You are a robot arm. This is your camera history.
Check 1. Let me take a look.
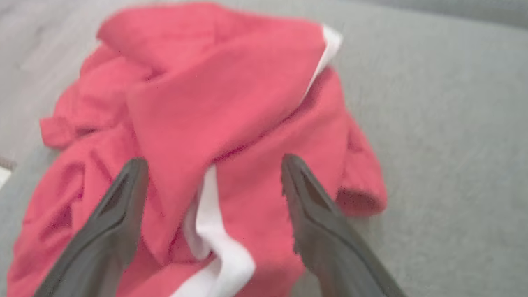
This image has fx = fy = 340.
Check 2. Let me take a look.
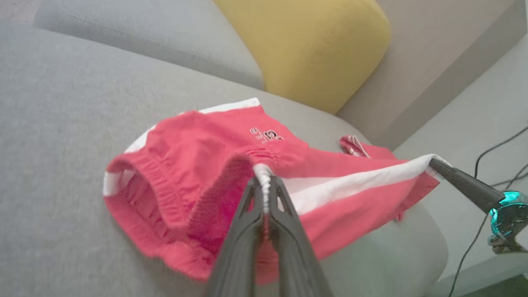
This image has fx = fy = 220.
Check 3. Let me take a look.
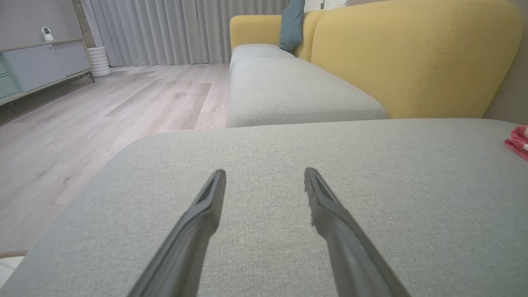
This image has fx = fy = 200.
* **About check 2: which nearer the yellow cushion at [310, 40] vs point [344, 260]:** point [344, 260]
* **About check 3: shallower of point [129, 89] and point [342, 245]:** point [342, 245]
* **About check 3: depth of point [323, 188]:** 89 mm
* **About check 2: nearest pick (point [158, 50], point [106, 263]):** point [106, 263]
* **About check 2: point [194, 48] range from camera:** 591 mm
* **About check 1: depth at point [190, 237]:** 120 mm
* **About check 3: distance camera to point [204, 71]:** 2878 mm
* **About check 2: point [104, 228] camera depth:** 168 mm
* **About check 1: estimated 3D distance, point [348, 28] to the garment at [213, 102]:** 201 mm
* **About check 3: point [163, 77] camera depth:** 2610 mm
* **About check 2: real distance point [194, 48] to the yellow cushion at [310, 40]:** 336 mm
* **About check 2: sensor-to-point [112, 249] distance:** 161 mm
